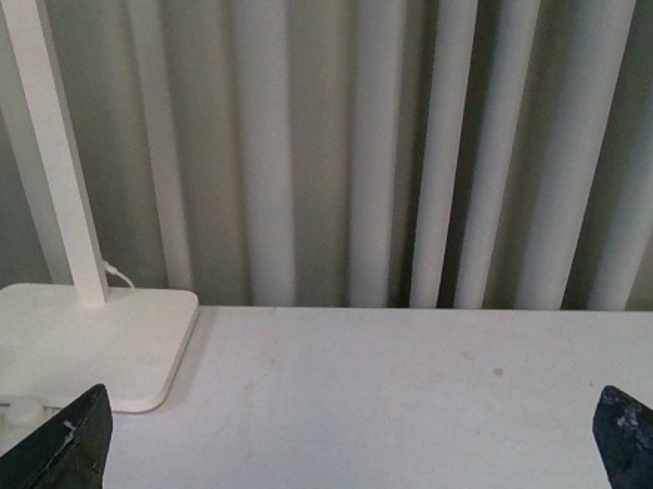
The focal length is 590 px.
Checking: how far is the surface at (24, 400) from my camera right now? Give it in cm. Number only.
44.4
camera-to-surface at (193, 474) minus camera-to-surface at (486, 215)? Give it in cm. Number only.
-15.7
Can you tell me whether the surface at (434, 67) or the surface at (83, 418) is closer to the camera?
surface at (83, 418)
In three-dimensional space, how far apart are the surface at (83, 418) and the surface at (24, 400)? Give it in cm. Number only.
42.3
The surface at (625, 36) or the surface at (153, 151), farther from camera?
surface at (153, 151)
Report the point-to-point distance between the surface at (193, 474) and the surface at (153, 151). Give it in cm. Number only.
30.3
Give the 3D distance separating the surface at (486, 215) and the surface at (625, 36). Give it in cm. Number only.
18.3
